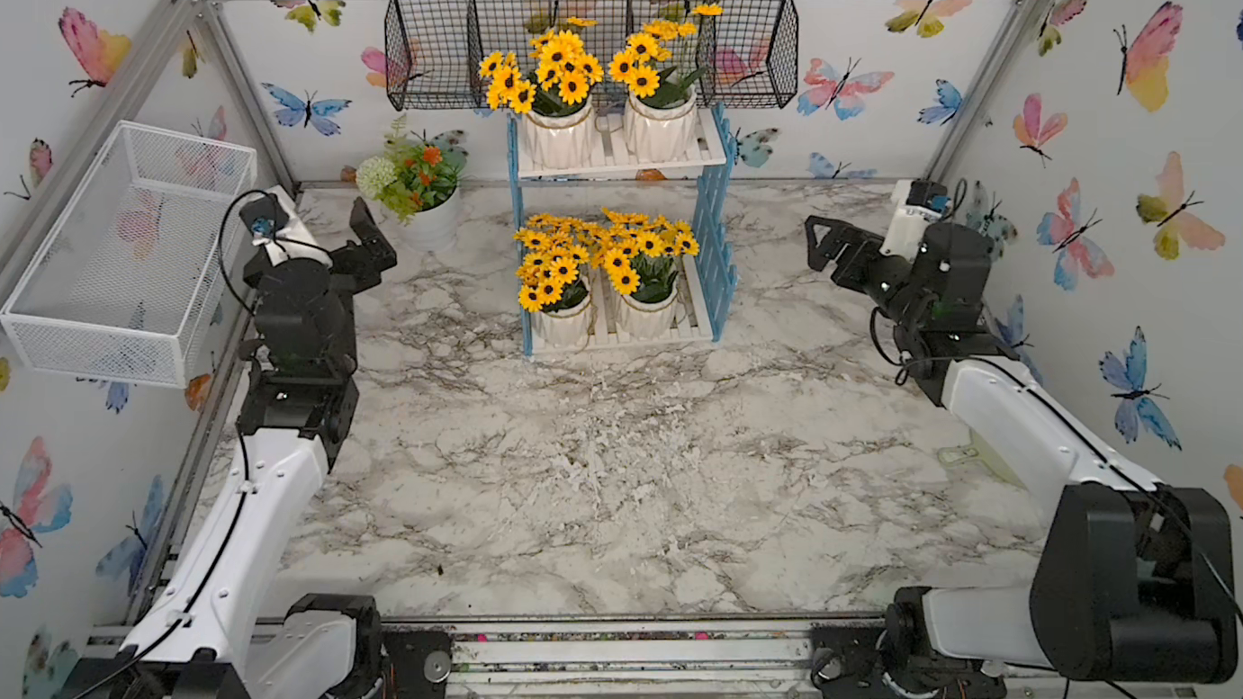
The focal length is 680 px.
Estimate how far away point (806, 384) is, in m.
0.98
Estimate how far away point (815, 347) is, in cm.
102.1
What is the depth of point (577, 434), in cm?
93.5
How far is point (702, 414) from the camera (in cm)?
95.4
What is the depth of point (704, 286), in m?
1.06
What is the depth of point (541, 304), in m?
0.85
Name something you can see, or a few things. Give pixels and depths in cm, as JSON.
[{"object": "blue white wooden shelf", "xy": [683, 192], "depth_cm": 122.3}]
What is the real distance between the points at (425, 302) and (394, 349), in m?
0.09
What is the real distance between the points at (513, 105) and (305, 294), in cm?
33.1
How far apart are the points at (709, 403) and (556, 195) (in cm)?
47.7
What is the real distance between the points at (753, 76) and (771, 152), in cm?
17.1
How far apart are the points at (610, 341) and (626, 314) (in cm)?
6.2
